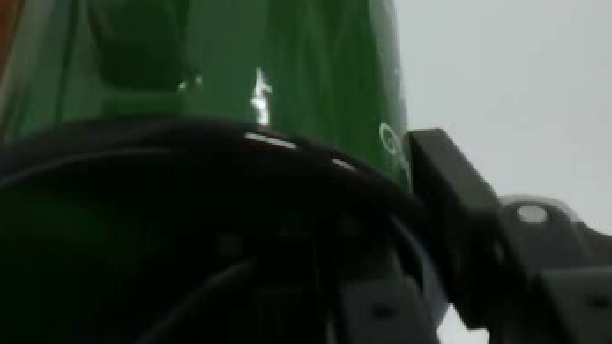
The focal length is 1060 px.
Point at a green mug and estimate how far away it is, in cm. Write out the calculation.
Location: (201, 85)
Edges: (9, 48), (408, 209)
Size in the image = √((408 - 9)² + (209 - 48)²) = 430 px
Real size ≈ 6.5 cm
Depth = focal length · real size / size in the image = 1060 · 6.5 / 430 = 16.0 cm
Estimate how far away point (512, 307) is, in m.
0.138
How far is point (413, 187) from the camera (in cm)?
18.2
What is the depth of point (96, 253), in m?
0.200
